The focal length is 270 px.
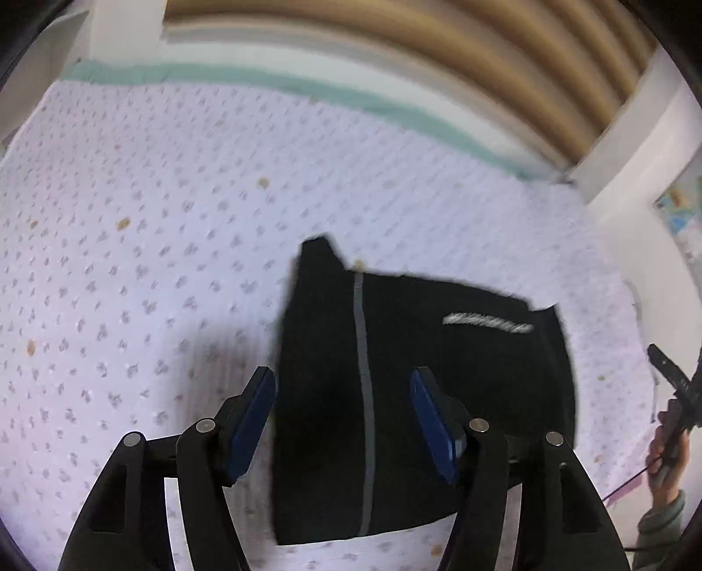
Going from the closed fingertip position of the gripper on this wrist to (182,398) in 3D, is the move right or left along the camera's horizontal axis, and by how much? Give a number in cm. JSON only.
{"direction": "left", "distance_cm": 18.4}

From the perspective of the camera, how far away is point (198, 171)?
15.12 inches

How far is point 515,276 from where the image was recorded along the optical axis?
0.569 m

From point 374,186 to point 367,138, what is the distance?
6.38 inches

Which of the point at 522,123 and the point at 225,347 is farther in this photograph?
the point at 522,123

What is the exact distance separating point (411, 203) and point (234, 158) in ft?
1.194

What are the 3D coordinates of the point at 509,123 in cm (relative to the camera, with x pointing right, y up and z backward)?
(54.7, 59.5, -65.2)

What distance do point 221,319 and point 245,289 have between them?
2.04 inches

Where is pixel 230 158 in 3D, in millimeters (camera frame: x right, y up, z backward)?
(-212, 259, -418)

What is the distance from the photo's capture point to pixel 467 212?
59.0 cm

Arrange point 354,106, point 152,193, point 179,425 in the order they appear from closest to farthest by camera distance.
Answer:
point 179,425, point 152,193, point 354,106

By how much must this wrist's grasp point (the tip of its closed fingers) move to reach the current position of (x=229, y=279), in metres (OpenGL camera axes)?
(-0.152, 0.063, -0.203)

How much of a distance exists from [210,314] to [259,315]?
6.2cm

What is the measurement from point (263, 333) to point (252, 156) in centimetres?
33.8

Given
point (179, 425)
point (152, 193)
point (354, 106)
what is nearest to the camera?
point (179, 425)

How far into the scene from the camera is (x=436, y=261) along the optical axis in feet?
1.600

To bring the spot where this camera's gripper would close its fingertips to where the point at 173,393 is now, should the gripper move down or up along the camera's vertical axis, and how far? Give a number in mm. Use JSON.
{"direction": "down", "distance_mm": 69}

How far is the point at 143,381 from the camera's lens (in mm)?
241

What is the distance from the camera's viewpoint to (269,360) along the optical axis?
30.8cm

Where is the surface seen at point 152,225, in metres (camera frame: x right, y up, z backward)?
(-0.284, 0.110, -0.316)

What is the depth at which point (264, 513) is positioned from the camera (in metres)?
0.225

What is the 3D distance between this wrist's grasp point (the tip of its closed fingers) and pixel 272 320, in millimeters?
221

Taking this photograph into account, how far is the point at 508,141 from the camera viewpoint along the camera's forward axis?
71.8 cm

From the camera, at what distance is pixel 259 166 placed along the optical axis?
43.1 cm

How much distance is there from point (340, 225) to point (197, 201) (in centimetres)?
23.8

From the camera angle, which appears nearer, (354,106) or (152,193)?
(152,193)

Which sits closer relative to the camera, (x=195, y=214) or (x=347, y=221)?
(x=195, y=214)
